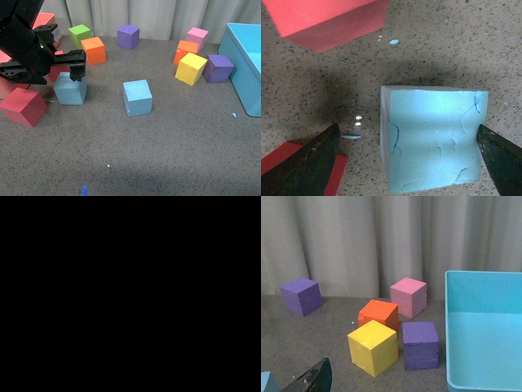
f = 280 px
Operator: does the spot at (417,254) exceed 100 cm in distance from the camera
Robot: no
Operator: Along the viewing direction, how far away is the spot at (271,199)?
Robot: about 62.9 cm
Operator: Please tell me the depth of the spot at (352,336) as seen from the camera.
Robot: about 47.6 cm
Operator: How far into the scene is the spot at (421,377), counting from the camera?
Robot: about 46.8 cm
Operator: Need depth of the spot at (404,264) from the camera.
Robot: about 67.8 cm
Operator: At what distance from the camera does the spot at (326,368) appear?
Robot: about 9.7 cm
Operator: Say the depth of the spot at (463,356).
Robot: about 50.6 cm
